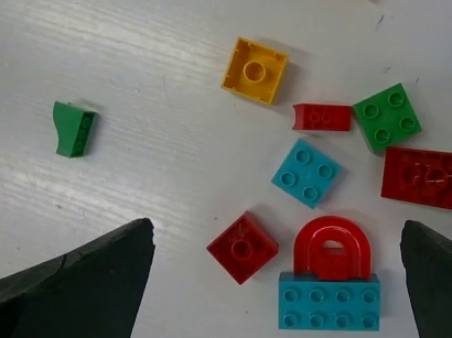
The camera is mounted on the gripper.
> farther from the fingertips — the legos or the long teal brick located at (330, 302)?
long teal brick
> Would you say the red arch sits to the left of the gripper? Reply YES or NO.
NO
> Would the gripper's fingertips pass the red arch on a forward move of 3 cm? Reply YES or NO.
NO
